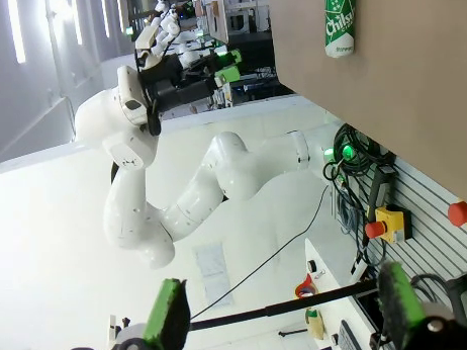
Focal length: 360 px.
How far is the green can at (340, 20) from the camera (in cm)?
61.2
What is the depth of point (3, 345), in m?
1.976
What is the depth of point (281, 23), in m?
0.960
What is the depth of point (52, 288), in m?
1.947
